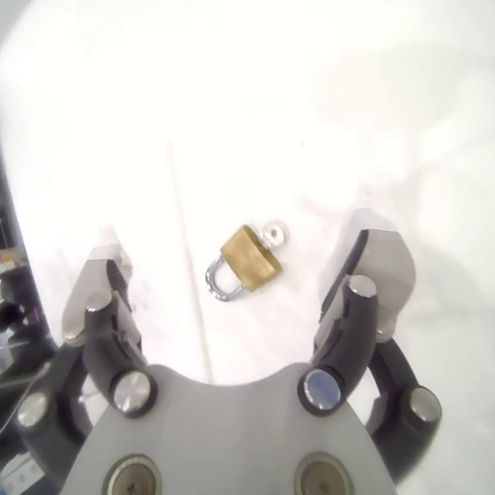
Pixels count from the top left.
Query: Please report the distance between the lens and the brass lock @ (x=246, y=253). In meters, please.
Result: about 0.193m
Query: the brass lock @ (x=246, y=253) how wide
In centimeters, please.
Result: about 4.3cm
